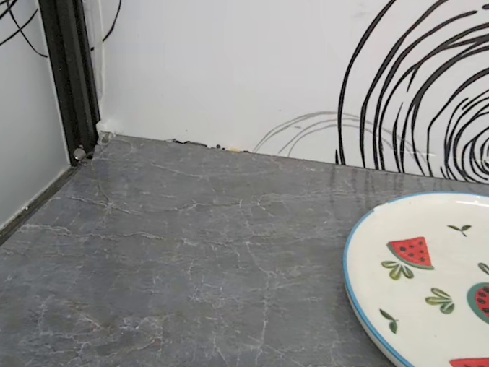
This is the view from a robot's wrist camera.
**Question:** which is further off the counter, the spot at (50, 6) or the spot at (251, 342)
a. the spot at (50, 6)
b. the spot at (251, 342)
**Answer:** a

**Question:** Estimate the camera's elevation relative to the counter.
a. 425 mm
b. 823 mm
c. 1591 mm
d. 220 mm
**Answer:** d

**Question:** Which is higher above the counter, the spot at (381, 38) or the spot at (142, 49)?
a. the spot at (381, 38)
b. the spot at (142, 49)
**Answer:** a

